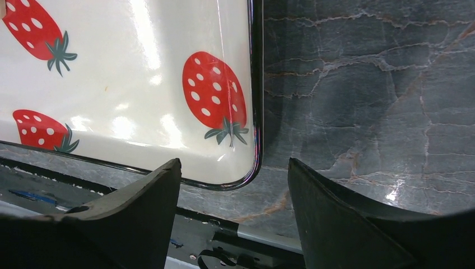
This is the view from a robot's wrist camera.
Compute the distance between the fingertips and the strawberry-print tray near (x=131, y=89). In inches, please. Looks like 3.4 in.
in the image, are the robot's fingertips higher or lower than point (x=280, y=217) In the image, the robot's fingertips appear higher than point (x=280, y=217).
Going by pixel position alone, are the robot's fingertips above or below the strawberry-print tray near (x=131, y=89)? The robot's fingertips appear below the strawberry-print tray near (x=131, y=89) in the photo.
